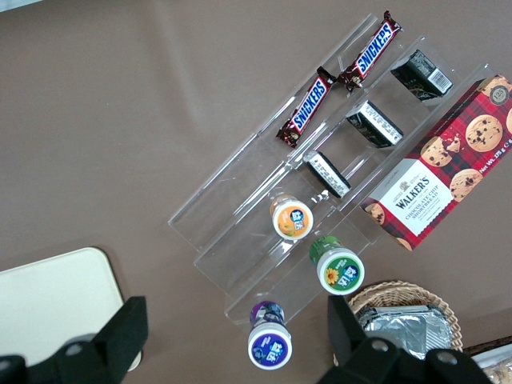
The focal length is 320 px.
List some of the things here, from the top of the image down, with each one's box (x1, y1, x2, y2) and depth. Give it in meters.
- wrapped chocolate bar: [338, 10, 402, 92]; 0.509 m
- clear plastic tray: [169, 14, 494, 330]; 0.587 m
- small black box: [391, 50, 453, 101]; 0.425 m
- wrapped chocolate bar: [276, 66, 337, 148]; 0.519 m
- small black box: [346, 100, 403, 148]; 0.429 m
- white jar green lid: [310, 236, 365, 295]; 0.375 m
- wicker basket: [349, 281, 462, 351]; 0.572 m
- white jar purple lid: [248, 301, 292, 370]; 0.404 m

